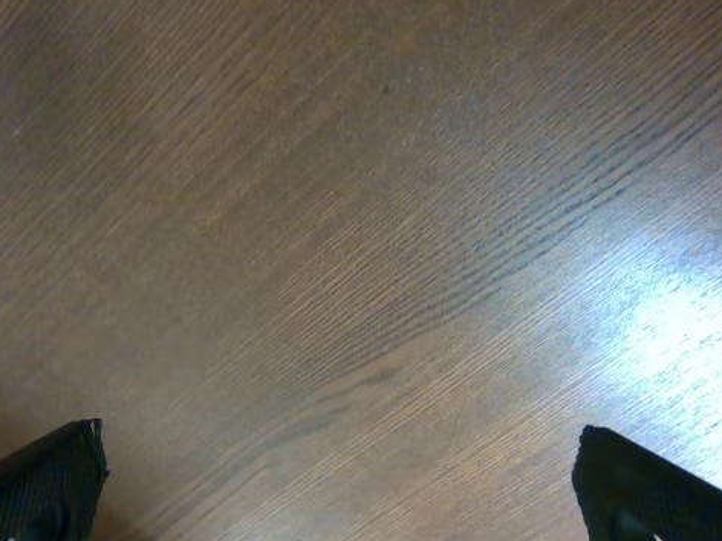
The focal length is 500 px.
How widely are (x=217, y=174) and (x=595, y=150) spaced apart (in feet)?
0.641

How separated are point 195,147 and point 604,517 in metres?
0.240

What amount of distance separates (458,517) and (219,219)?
0.233m

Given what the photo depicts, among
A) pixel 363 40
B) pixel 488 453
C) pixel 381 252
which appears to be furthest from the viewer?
pixel 488 453

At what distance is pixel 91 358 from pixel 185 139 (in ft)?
0.476

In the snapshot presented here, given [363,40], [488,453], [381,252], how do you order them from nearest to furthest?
[363,40], [381,252], [488,453]

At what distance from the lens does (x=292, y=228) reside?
268mm

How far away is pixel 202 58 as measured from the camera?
0.246 meters

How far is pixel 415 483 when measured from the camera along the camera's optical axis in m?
0.308

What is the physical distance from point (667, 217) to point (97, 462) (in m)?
0.278

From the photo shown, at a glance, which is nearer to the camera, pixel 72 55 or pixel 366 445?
pixel 72 55

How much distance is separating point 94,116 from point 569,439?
32.3 centimetres

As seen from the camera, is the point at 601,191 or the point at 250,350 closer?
the point at 601,191

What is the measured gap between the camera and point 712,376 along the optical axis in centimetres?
28.6

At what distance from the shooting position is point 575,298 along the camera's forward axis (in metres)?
0.276

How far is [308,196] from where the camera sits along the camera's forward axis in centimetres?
26.4

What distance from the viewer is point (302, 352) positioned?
0.940 feet

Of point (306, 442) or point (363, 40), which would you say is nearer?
point (363, 40)

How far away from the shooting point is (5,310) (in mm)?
283

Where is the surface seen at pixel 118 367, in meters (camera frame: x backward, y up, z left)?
(-0.292, -0.059, 0.147)

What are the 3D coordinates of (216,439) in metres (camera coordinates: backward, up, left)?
(-0.303, -0.105, 0.090)

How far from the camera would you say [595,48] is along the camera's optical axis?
0.798ft

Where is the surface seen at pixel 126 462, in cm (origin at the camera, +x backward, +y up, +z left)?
(-30.9, -12.3, 15.0)
